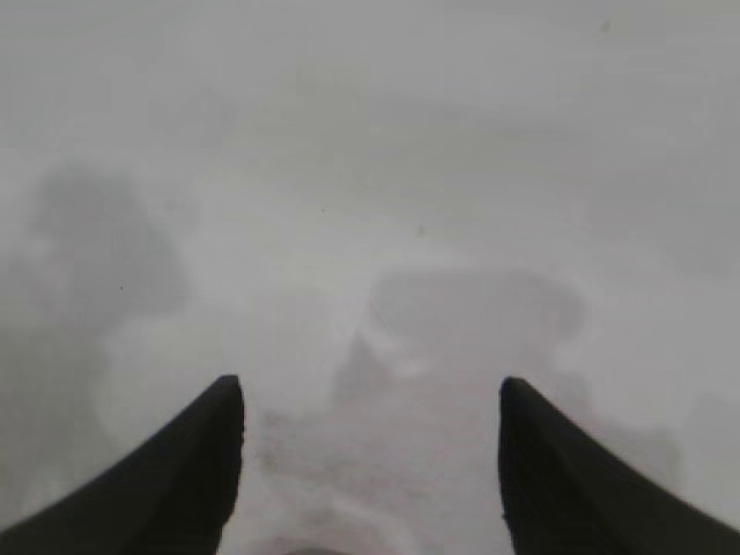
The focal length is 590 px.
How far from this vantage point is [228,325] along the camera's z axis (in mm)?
259

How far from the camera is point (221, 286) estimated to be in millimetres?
263

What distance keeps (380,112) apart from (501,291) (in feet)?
0.316

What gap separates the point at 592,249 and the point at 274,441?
15.1 centimetres

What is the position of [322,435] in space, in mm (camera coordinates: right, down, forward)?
(-21, 70, 243)

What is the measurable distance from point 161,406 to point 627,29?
25.7 cm

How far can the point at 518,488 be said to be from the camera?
0.108 meters

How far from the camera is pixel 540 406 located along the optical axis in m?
0.107

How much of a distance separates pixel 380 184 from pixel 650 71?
0.398 feet

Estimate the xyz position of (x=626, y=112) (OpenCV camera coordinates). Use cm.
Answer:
(10.4, -6.3, 24.8)

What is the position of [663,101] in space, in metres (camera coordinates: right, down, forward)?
(0.119, -0.068, 0.246)

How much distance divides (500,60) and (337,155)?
0.083 m

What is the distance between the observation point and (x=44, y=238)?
0.283m

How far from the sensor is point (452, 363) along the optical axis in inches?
9.45

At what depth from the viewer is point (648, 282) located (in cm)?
23.3

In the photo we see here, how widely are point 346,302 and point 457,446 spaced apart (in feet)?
0.241

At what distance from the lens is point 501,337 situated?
0.783 ft

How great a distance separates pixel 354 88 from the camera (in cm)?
27.1
